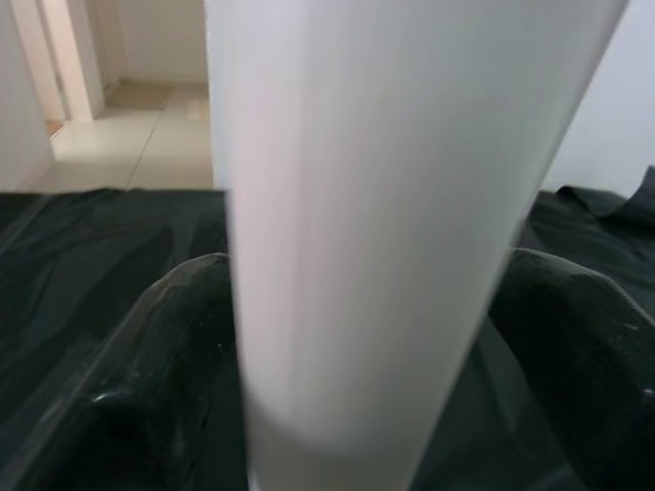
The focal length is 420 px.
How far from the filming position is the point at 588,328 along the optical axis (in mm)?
62

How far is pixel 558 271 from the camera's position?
7.3 cm

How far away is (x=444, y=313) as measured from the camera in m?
0.063

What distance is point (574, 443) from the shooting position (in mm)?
66

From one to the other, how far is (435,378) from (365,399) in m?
0.013

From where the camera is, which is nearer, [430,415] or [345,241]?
[345,241]

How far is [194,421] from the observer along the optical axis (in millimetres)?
64

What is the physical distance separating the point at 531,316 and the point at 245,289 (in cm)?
5.1

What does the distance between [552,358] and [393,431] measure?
2.9cm

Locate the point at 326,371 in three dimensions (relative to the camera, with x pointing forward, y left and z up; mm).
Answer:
(62, 1, -19)

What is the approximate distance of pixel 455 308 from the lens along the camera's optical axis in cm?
6.5

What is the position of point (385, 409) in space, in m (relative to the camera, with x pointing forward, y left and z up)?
(0.067, -0.008, -0.026)

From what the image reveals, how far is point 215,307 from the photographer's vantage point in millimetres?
71

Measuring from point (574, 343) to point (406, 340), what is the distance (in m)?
0.027

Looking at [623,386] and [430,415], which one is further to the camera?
[430,415]

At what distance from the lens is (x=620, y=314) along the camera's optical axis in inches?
2.43

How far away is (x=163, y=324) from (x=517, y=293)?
0.063 m

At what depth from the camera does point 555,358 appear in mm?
69

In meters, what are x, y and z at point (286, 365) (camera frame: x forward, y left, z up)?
(0.064, 0.007, -0.018)
